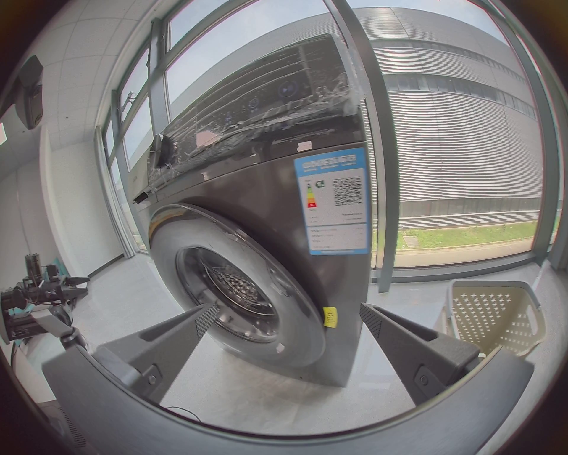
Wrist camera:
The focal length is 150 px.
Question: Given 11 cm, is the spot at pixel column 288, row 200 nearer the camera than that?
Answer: no

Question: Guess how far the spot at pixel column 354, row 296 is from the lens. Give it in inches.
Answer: 7.3 in

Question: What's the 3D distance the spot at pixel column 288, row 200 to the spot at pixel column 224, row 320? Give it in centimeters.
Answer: 43.8 cm

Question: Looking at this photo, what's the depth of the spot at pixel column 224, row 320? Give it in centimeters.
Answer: 40.8 cm

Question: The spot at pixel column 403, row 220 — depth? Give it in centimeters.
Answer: 64.1 cm

